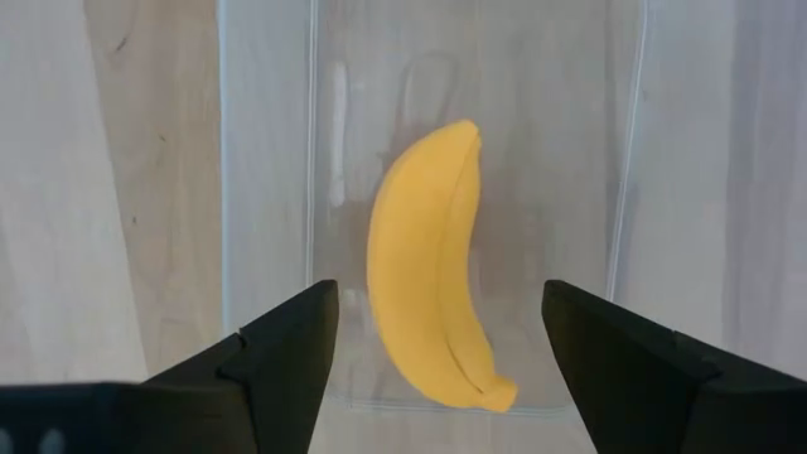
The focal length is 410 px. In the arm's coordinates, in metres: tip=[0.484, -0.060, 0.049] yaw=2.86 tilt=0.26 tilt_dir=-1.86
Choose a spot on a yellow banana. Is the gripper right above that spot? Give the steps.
Yellow banana: at (434, 296)
Spot straight below the gripper: (442, 296)
Offset right in the picture: about -0.002 m
Offset up in the picture: about 0.000 m
Picture right, in the arm's axes = (cos(yaw), sin(yaw)) = (cos(2.86), sin(2.86)) = (-0.961, 0.278)
Picture up, in the arm's axes = (-sin(yaw), cos(yaw)) = (-0.278, -0.961)
Move = offset right * picture right + offset up * picture up = -0.002 * (-0.961, 0.278) + 0.000 * (-0.278, -0.961) = (0.002, -0.001) m
Target = tip + move = (0.484, -0.060) + (0.002, -0.001) = (0.486, -0.061) m
Length of the move = sqrt(0.002^2 + (-0.001)^2) = 0.002 m
Lined up (within 0.02 m)? 0.002 < 0.02, so yes
